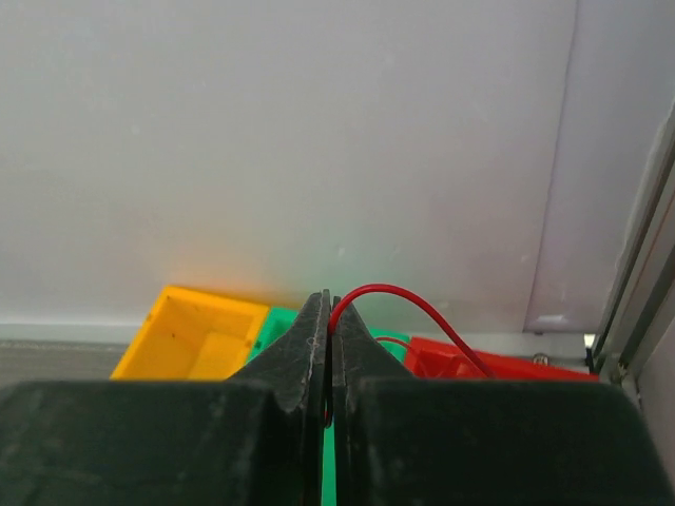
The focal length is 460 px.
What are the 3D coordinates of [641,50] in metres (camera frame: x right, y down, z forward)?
(0.122, -0.082, 0.181)

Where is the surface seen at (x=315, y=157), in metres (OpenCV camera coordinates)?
(-0.013, -0.055, 0.264)

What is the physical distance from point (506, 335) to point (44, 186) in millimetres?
389

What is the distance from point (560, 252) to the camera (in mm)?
297

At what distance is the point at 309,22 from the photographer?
196mm

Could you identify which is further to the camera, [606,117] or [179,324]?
[179,324]

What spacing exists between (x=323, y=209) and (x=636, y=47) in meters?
0.185

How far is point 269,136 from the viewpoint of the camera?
0.836 ft

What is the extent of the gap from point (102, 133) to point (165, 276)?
172mm

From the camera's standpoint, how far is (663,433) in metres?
0.302

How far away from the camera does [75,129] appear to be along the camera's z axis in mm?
278

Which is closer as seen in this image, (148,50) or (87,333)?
(148,50)

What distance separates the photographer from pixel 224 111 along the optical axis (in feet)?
0.808

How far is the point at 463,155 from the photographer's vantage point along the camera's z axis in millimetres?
243

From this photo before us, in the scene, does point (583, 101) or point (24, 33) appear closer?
point (583, 101)

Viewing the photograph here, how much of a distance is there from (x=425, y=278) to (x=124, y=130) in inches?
9.00

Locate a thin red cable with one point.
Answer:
(380,287)

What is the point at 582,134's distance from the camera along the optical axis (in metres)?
0.219
